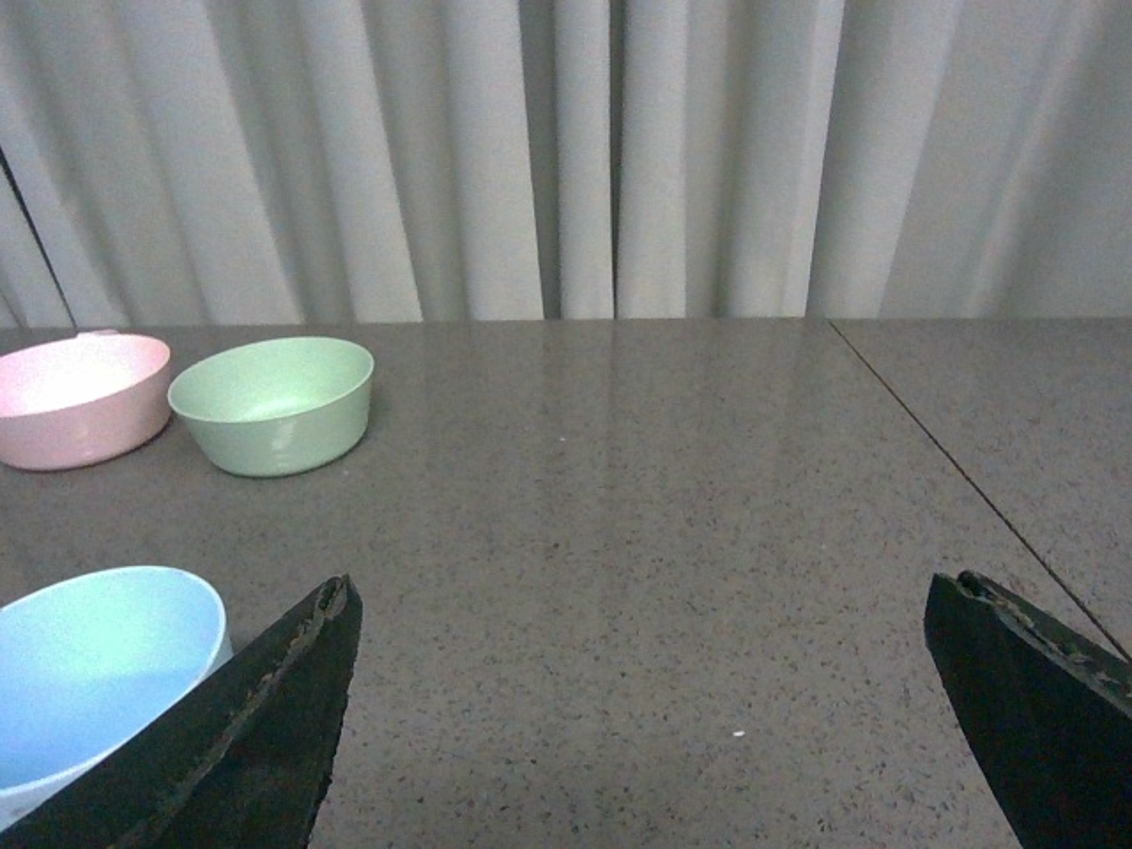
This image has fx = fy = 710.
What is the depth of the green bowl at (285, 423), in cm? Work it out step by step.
Physical size ≈ 10.1 cm
Edges: (188, 425), (370, 389)
Apparent size = √((370 - 188)² + (425 - 389)²) = 186 px
Depth = focal length × physical size / apparent size = 710 × 10.1 / 186 = 38.6 cm
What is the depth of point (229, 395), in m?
0.458
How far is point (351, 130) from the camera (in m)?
0.554
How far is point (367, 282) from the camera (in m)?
0.626
